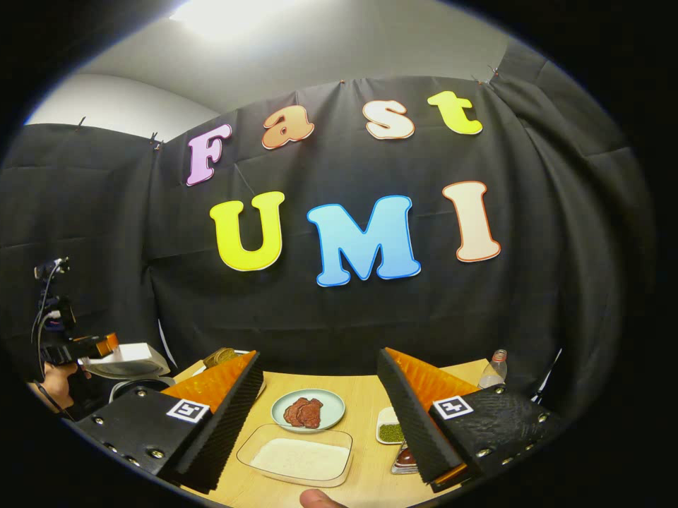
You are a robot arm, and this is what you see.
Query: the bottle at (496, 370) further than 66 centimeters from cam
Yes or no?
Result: No.
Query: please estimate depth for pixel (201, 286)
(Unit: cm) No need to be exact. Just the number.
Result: 81
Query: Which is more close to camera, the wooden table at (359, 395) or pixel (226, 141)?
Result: wooden table at (359, 395)
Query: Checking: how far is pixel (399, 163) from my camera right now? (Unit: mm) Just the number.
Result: 730
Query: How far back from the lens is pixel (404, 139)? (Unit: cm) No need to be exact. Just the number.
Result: 73
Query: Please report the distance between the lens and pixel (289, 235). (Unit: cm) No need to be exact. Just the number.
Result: 78
